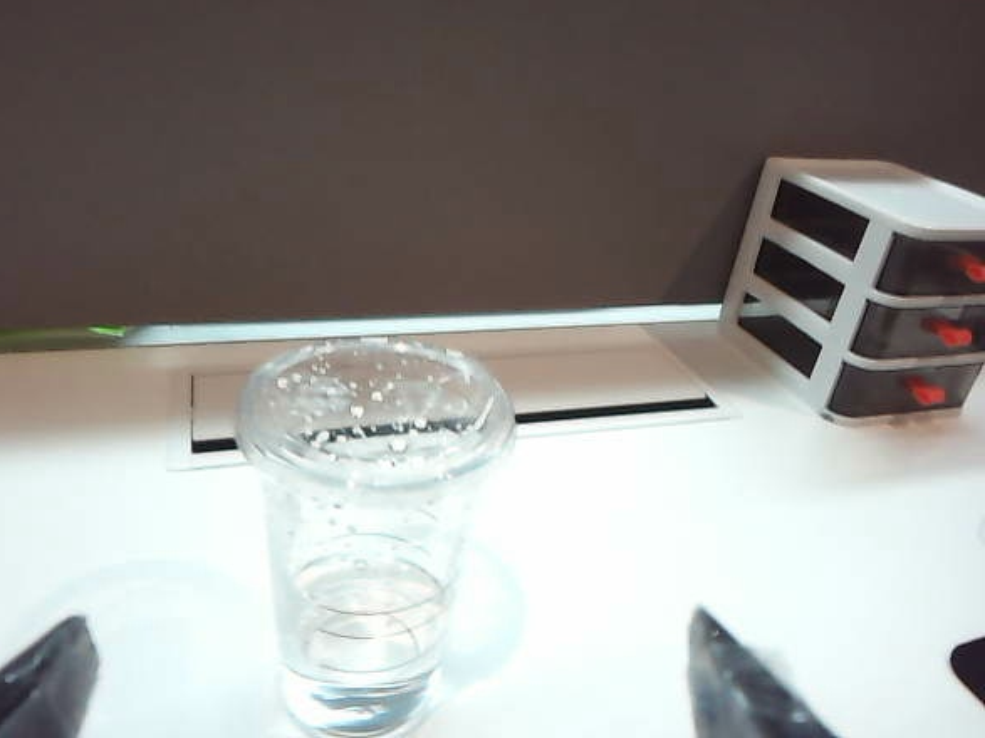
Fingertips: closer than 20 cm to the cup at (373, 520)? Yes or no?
Yes.

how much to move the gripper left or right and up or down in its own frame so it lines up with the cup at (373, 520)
Left by 2.0 cm and down by 8.8 cm.

